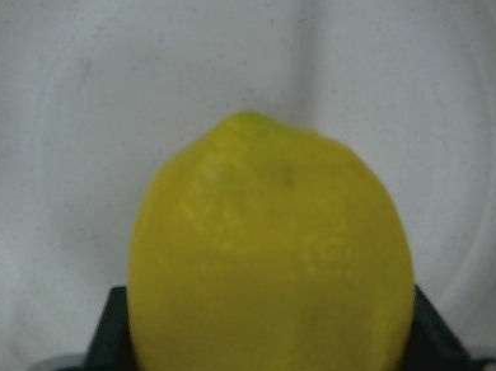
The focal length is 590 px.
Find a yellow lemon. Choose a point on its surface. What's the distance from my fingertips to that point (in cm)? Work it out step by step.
Where the fingertips would meet: at (262, 313), depth ≈ 16.0 cm
Yellow lemon: at (271, 277), depth ≈ 12.5 cm
Ahead = object depth - fingertip depth = 12.5 - 16.0 = -3.5 cm
Right of the fingertips ≈ -0.1 cm
Down from the fingertips ≈ -2.0 cm
Total distance = √(ahead² + right² + down²) = √((-3.5)² + (-0.1)² + (-2.0)²) = 4.0 cm
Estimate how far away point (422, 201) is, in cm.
17.0
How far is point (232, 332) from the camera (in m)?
0.124
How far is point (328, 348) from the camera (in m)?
0.124
